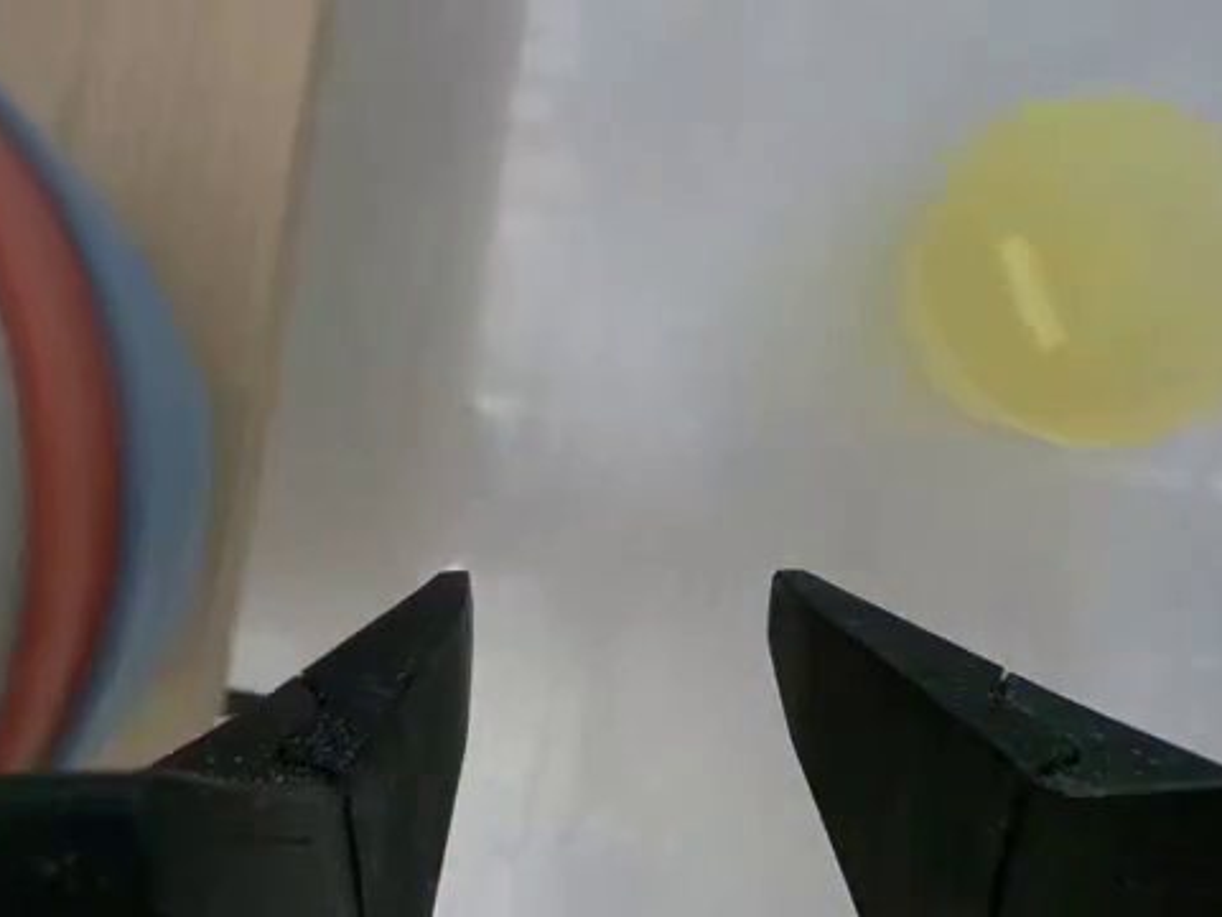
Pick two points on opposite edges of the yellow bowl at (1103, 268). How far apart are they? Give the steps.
Actual size ~ 12.4 cm
Edge pixels: (1090, 98), (1090, 447)
Size in the image = 447 - 98 = 349 px
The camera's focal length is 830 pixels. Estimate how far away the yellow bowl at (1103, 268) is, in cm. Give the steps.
Distance = focal length * actual size / size in the image = 830 * 12.4 / 349 = 29.5 cm
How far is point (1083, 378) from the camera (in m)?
0.314
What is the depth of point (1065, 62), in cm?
32.6
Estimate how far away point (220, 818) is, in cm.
4.1
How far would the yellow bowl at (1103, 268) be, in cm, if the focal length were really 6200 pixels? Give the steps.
Distance = focal length * actual size / size in the image = 6200 * 12.4 / 349 = 220.3 cm
